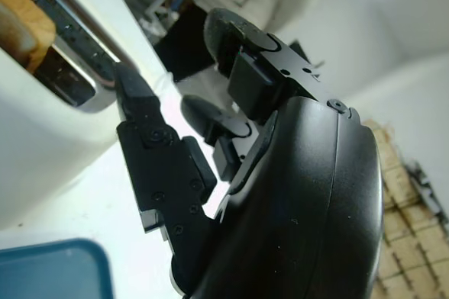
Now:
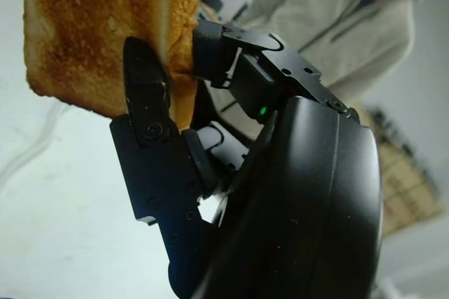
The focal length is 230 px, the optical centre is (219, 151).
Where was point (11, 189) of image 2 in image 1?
[105, 154]
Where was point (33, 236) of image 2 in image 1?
[114, 197]
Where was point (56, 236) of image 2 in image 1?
[129, 202]
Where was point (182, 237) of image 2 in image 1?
on the gripper
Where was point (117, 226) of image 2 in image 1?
hidden
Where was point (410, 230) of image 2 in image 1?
out of view
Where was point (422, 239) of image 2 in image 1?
out of view
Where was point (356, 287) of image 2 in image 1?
on the gripper
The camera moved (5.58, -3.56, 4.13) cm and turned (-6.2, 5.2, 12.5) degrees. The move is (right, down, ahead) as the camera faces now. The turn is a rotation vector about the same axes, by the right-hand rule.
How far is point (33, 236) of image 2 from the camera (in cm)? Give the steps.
Match in image 1: (114, 197)
Lens distortion: small
With the camera's turn undone = (114, 197) rotated by (6.2, -5.2, -12.5) degrees = (101, 197)
Parallax in x = 101 - 33 = 68 px
Pixels from centre = 101 - 219 = -118 px
Depth = (focal length · move right - pixels from centre · move ahead) / parallax = (230 · 5.58 - (-118) · 4.13) / 68 = (1283.4 - (-487.34)) / 68 = 1770.74 / 68 = 26.0 cm
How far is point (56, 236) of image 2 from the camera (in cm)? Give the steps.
Match in image 1: (129, 202)
Lens distortion: small
With the camera's turn undone = (129, 202) rotated by (6.2, -5.2, -12.5) degrees = (117, 199)
Parallax in x = 117 - 56 = 61 px
Pixels from centre = 117 - 219 = -102 px
Depth = (focal length · move right - pixels from centre · move ahead) / parallax = (230 · 5.58 - (-102) · 4.13) / 61 = (1283.4 - (-421.26)) / 61 = 1704.66 / 61 = 27.9 cm
